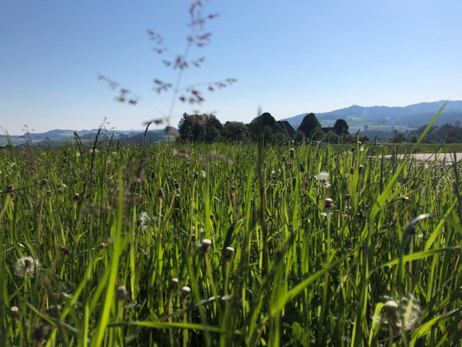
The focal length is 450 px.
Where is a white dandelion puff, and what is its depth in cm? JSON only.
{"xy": [399, 314], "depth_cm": 43.2}
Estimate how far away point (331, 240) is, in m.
0.583
